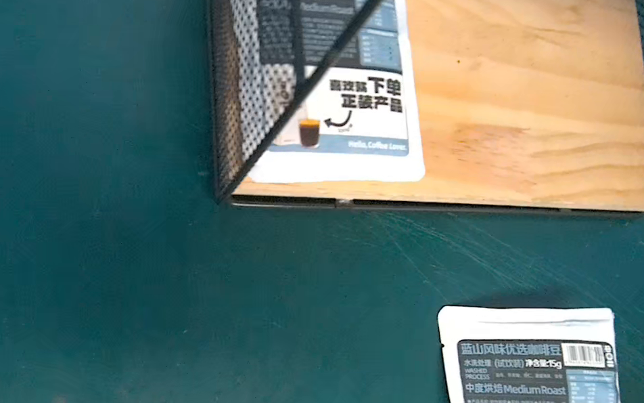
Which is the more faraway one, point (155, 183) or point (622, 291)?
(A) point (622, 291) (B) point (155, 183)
A

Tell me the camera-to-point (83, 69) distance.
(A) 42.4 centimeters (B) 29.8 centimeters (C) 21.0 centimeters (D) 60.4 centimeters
C

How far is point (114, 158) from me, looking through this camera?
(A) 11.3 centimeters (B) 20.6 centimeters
B

